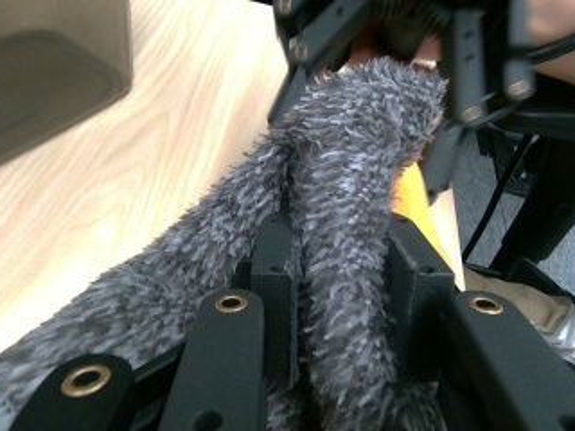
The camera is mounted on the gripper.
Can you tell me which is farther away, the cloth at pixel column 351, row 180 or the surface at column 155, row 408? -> the cloth at pixel column 351, row 180
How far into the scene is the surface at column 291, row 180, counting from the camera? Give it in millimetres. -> 115 mm
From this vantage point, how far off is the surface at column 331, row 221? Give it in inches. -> 3.6 in
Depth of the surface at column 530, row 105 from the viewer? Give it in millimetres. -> 307 mm
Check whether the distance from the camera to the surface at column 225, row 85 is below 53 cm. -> yes
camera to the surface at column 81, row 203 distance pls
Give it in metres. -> 0.249 m
